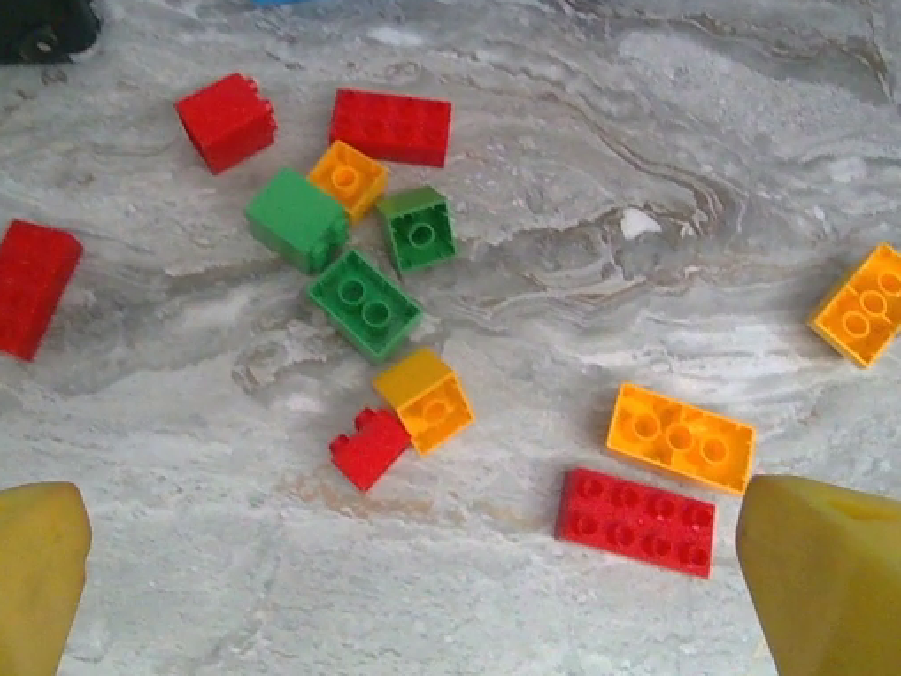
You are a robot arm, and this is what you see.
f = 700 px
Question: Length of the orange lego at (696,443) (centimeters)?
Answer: About 6.3 centimeters

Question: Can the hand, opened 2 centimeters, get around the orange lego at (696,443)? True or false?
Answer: False

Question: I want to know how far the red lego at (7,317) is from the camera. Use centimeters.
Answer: About 32.5 centimeters

